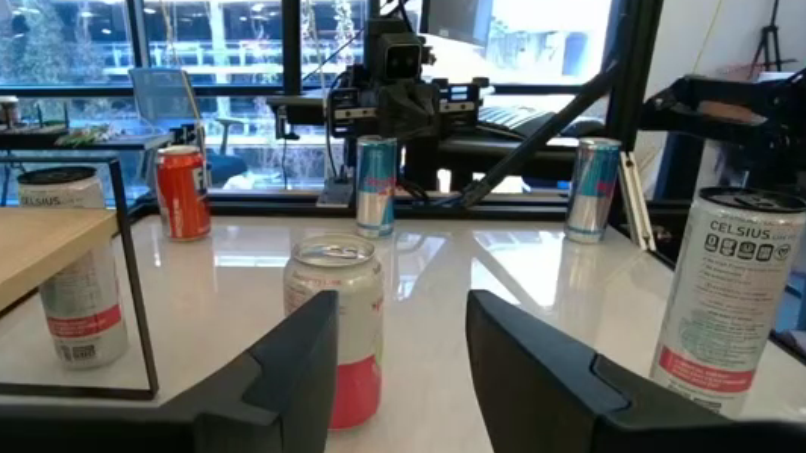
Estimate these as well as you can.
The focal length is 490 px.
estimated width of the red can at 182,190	64 mm
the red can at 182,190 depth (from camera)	635 mm
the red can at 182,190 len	126 mm
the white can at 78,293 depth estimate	369 mm
